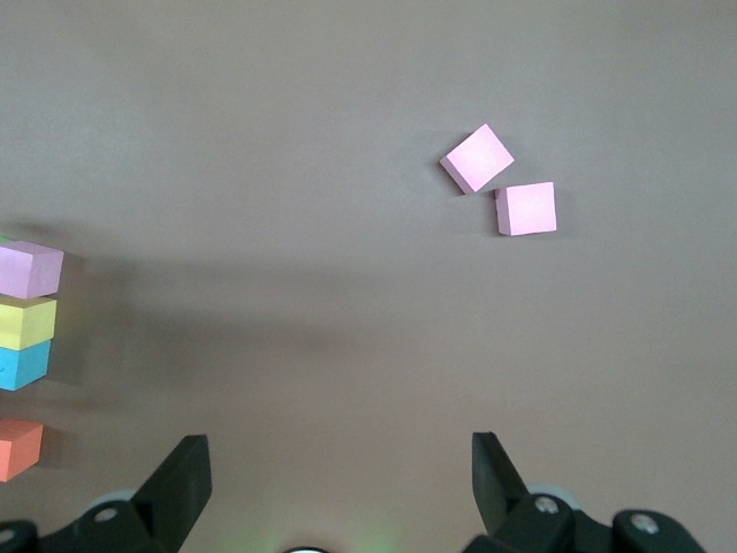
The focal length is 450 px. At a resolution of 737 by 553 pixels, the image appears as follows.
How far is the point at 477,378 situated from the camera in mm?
655

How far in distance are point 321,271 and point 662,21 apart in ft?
1.838

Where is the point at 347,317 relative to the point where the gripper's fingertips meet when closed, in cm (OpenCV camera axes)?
(-2.4, -0.3, 48.2)

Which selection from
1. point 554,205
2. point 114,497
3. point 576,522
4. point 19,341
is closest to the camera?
point 576,522

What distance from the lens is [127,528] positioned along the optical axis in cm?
9.9

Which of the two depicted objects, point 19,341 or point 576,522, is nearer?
point 576,522

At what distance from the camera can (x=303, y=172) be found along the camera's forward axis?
2.025 ft

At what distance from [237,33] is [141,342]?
0.458m

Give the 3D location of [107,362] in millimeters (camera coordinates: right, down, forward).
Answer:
(-396, 126, 663)

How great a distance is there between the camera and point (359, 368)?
656 mm

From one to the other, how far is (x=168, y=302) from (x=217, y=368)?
11.9 centimetres

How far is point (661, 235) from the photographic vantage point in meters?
0.619

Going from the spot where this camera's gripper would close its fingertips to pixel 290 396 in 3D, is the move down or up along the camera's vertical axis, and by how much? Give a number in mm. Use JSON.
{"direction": "down", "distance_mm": 117}

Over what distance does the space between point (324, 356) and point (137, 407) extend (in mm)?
298

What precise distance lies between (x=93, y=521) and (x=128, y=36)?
68.0cm

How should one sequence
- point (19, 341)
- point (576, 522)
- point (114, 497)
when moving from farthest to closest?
point (114, 497) > point (19, 341) > point (576, 522)

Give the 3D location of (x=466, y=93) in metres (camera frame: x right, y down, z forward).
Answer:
(0.129, -0.248, 0.598)

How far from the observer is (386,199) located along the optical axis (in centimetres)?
62.0

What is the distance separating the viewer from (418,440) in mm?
671

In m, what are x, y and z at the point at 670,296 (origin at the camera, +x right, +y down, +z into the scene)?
(0.428, 0.026, 0.631)

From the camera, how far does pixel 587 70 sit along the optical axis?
0.590 m

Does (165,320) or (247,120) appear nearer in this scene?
(247,120)

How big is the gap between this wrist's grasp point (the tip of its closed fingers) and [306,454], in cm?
56.1

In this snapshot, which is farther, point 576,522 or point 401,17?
point 401,17

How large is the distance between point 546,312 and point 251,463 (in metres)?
0.497

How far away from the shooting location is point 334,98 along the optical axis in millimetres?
602

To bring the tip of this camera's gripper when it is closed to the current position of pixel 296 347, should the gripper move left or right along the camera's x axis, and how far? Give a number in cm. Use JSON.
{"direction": "left", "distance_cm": 9.9}
